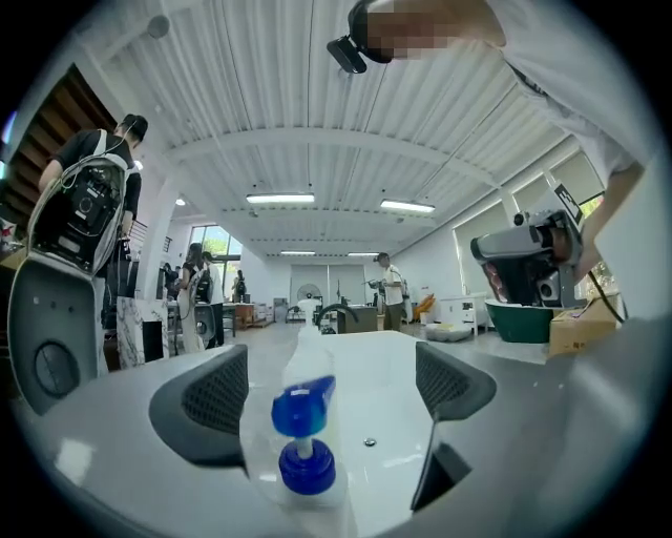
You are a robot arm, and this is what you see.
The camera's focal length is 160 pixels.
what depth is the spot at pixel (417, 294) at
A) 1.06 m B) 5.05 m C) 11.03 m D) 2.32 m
B
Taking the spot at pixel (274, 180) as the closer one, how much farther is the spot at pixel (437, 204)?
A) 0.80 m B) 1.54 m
A
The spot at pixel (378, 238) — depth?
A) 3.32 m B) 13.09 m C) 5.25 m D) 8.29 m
C
